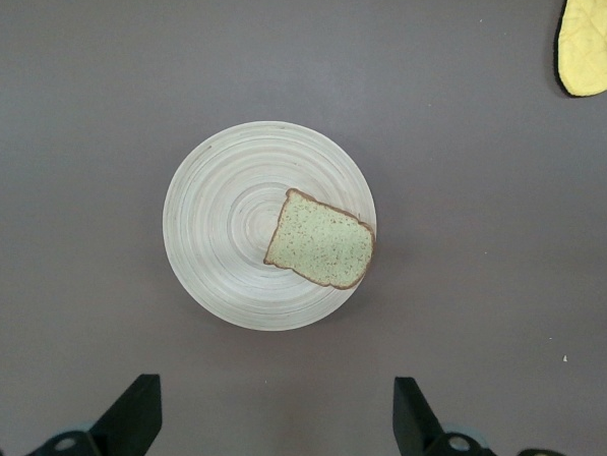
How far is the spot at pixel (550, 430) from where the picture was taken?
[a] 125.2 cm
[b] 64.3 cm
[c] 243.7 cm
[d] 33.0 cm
[b] 64.3 cm
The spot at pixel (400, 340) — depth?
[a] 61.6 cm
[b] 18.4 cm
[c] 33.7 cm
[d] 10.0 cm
[a] 61.6 cm
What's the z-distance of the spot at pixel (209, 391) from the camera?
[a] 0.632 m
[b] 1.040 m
[a] 0.632 m
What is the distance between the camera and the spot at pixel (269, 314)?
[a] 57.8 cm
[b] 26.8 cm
[a] 57.8 cm
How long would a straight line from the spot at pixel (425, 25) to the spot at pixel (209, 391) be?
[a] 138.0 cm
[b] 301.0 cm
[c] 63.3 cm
[c] 63.3 cm
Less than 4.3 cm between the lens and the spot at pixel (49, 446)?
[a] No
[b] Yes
[a] No
